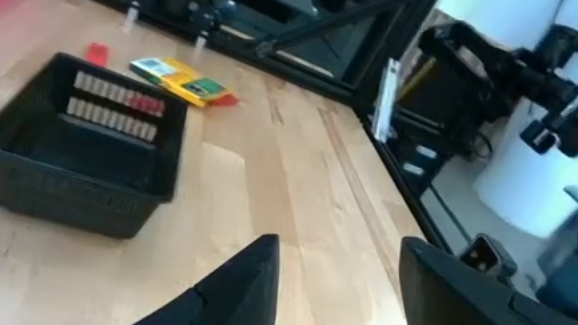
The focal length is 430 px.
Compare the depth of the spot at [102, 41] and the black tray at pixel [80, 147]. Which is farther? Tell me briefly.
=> That would be the spot at [102, 41].
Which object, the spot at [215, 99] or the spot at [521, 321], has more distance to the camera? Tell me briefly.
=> The spot at [215, 99] is further.
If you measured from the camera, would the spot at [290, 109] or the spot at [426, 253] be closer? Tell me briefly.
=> The nearer one is the spot at [426, 253].
